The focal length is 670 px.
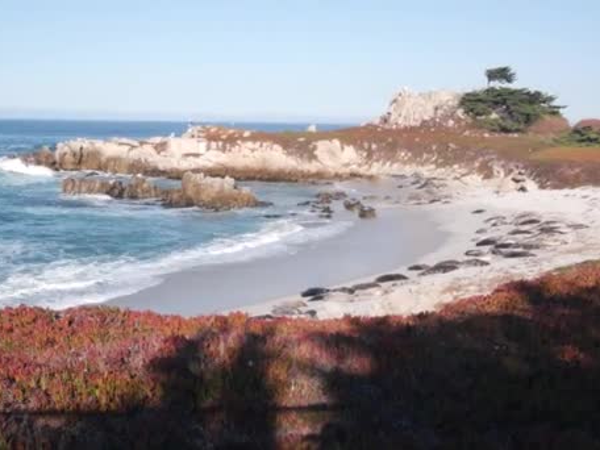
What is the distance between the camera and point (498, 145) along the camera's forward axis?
62.4 meters

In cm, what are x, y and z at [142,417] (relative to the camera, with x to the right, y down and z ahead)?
(-124, 152, 525)

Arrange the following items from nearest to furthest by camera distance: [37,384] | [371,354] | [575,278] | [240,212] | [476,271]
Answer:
1. [37,384]
2. [371,354]
3. [575,278]
4. [476,271]
5. [240,212]

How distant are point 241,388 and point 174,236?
2421 centimetres

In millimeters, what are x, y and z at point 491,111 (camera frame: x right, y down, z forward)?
(22407, -13349, 80184)

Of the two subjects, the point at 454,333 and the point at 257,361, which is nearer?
the point at 257,361

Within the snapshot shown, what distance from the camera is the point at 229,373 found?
6198 mm

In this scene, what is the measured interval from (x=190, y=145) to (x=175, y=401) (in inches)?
2571

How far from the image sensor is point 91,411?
5.44 m

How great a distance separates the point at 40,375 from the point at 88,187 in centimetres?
4173

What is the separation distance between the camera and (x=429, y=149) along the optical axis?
6705cm

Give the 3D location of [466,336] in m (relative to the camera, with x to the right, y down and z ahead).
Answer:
(1.90, 1.27, 7.81)

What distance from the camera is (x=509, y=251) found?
22664 millimetres

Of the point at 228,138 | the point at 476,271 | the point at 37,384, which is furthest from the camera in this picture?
the point at 228,138

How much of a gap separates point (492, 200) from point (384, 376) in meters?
36.6

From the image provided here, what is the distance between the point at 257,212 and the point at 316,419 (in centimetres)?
3339

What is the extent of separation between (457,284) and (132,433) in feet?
44.1

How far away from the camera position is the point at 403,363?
6.80m

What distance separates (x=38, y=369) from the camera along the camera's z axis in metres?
6.09

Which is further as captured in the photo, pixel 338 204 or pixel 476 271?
pixel 338 204

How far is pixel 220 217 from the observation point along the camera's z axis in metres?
36.5

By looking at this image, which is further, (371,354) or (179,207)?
(179,207)

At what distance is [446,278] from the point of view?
61.6 ft
